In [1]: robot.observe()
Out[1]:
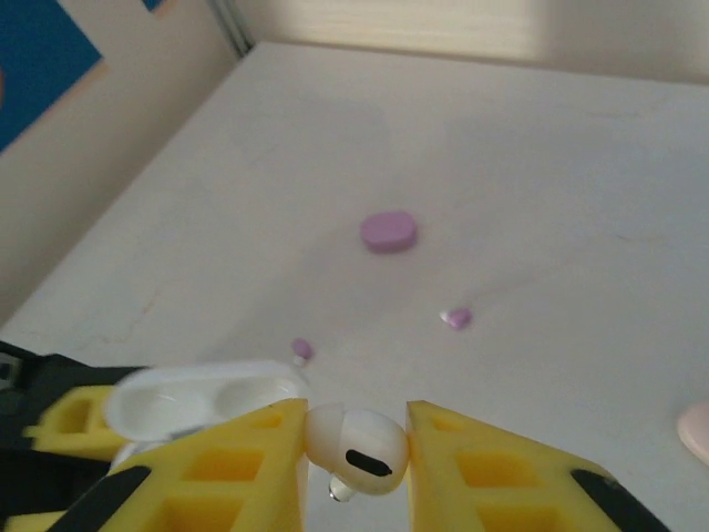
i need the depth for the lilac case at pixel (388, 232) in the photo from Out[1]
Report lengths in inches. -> Approximately 18.4 inches.
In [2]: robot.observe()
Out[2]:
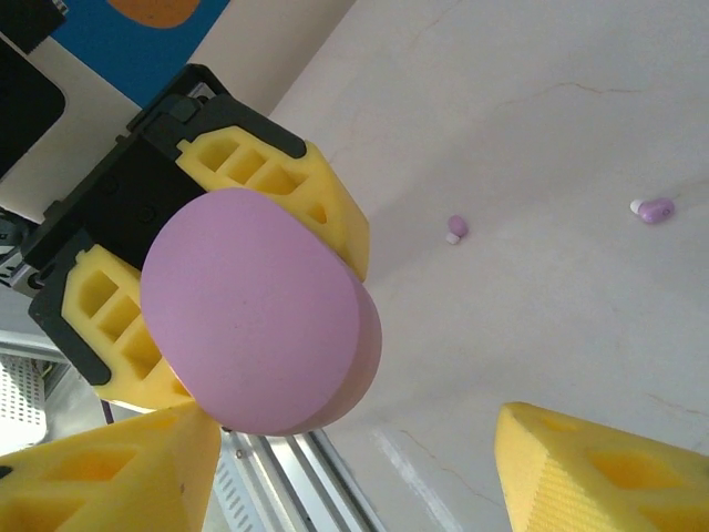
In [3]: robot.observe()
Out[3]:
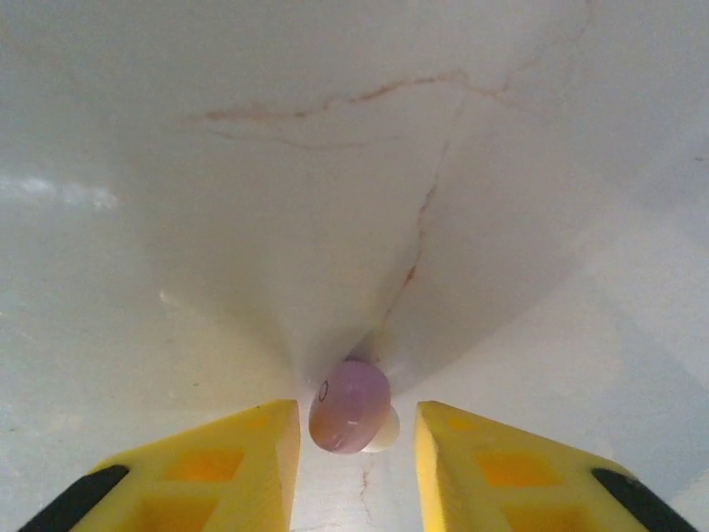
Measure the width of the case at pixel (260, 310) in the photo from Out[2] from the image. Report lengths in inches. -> Approximately 1.6 inches.
